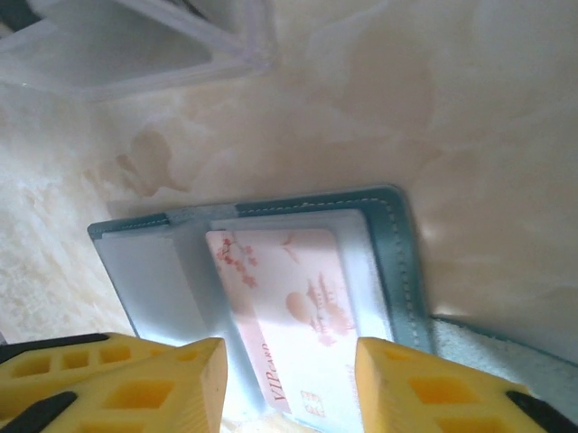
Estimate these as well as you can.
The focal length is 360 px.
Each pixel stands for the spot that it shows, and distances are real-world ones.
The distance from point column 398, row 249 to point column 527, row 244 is 30 millimeters.
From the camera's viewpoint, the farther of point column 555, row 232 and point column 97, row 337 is point column 97, row 337.
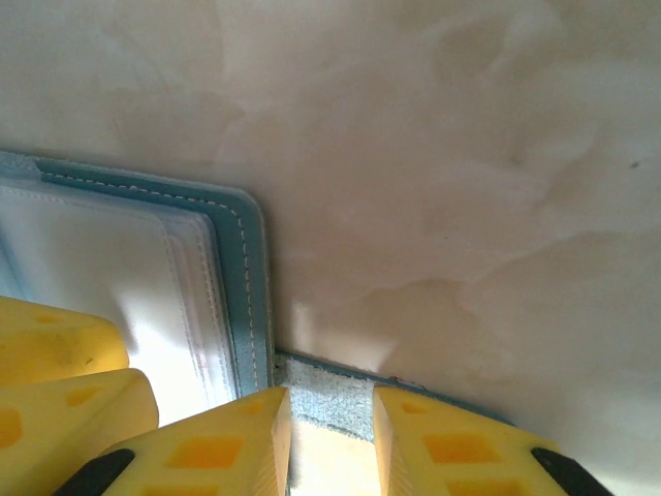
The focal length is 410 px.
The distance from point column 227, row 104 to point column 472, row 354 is 65 millimeters.
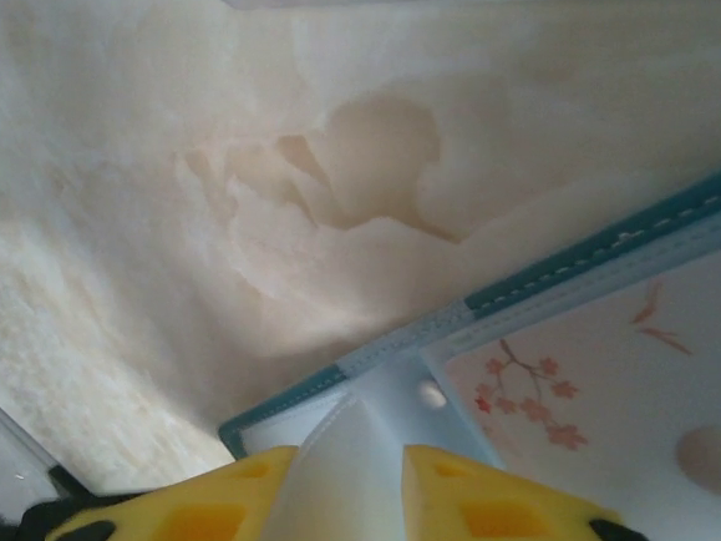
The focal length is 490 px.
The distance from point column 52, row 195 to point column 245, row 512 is 180 millimeters.
